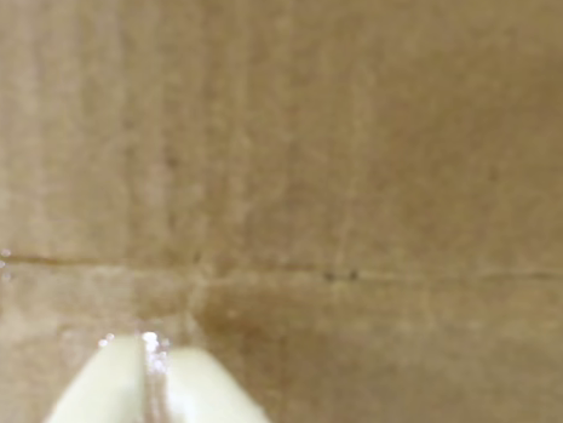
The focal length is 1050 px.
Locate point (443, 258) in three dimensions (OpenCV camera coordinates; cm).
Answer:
(1.6, 0.5, 10.2)

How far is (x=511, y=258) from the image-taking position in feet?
0.333

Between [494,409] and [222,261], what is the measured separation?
3.3 cm

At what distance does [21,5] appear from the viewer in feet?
0.314

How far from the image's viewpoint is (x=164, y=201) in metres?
0.101

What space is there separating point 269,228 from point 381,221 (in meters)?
0.011

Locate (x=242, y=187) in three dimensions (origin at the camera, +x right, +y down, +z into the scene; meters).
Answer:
(-0.004, -0.002, 0.100)

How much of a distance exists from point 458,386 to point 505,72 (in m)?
0.033

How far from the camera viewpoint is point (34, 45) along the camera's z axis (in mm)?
97

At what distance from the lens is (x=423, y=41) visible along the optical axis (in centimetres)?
9.5

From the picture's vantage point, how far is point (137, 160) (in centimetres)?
10.0

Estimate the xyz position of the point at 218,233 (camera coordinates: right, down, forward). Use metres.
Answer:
(-0.006, 0.002, 0.102)

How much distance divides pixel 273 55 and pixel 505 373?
4.0cm

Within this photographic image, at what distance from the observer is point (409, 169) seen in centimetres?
9.9

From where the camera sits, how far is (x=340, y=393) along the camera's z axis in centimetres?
10.9

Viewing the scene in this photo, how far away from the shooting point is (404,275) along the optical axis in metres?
0.103

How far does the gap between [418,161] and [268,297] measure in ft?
0.067
